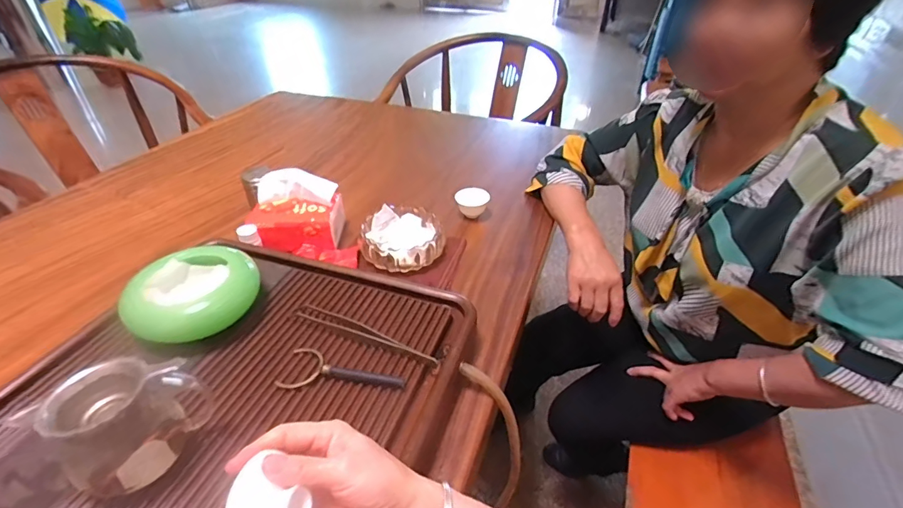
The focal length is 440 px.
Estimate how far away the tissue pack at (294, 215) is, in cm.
69.2
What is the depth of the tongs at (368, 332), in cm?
50.2
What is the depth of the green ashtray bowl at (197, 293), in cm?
51.4
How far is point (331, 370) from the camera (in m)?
0.455
